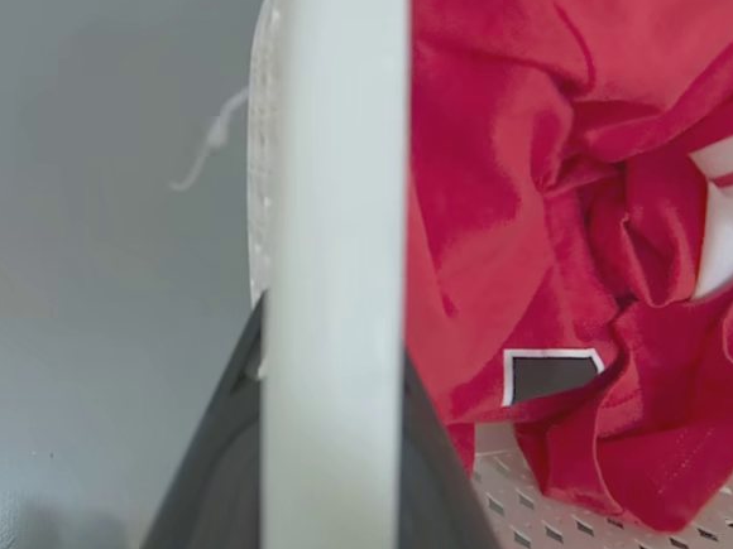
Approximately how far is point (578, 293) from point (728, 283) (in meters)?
0.044

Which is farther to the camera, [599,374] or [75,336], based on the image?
[75,336]

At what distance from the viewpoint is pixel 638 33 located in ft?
0.446

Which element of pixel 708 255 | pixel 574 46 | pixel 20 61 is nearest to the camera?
pixel 574 46

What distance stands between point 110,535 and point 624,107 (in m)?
0.390

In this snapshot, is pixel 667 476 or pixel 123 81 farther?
pixel 123 81

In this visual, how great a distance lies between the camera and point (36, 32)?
0.330 meters

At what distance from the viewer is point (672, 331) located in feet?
0.656

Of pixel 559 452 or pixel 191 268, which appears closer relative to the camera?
pixel 559 452

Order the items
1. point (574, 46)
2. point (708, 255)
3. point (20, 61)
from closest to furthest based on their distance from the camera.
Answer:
point (574, 46) → point (708, 255) → point (20, 61)

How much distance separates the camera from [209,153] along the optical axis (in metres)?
0.380

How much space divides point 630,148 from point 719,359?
0.075 m

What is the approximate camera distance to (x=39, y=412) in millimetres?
356

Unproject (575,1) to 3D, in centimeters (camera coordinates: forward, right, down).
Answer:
(12.6, 4.1, -5.5)

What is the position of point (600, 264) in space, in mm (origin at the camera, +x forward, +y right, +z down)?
(198, 71, -3)

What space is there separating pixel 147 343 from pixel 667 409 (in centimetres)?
29.1

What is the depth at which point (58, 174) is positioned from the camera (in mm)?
345

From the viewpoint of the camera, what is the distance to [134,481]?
38.9 cm

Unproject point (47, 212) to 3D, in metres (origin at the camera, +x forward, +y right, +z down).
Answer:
(0.344, -0.188, -0.037)

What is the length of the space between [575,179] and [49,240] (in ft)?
0.967

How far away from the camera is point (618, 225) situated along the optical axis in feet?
0.625

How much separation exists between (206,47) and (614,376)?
0.987ft

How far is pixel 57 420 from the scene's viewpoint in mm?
362
